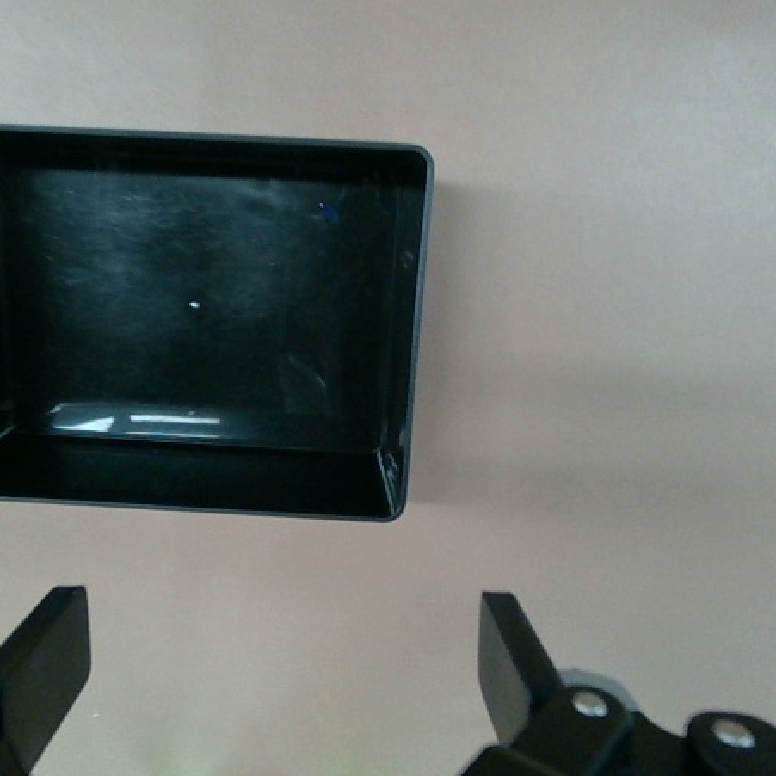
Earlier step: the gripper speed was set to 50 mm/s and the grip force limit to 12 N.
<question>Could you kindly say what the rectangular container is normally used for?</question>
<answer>Holding or storing items</answer>
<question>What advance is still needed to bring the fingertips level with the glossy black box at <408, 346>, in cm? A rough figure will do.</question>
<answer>28 centimeters</answer>
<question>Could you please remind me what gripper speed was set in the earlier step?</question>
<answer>50 mm/s</answer>
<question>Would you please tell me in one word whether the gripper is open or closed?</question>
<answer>Open</answer>
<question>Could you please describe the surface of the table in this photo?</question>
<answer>The surface is plain and pale, with no bold pattern on it.</answer>
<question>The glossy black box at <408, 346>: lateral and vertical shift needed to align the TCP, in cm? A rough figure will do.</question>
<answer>6 centimeters to the right, 4 centimeters up</answer>
